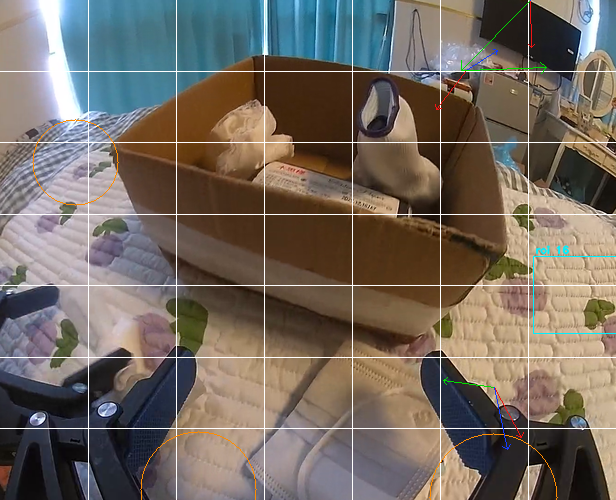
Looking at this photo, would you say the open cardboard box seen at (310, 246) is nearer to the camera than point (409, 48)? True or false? True.
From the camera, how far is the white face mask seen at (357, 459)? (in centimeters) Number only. 10.1
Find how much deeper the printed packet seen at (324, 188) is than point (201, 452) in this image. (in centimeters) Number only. 6.8
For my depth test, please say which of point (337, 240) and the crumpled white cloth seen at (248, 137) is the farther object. crumpled white cloth seen at (248, 137)
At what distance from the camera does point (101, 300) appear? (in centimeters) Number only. 18.9
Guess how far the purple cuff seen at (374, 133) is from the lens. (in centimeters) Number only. 15.2
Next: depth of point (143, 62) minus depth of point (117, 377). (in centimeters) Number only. 78.7
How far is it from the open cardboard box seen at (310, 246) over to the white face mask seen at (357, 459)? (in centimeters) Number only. 10.1
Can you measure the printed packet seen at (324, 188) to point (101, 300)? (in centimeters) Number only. 19.9
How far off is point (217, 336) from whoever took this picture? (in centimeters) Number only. 17.9
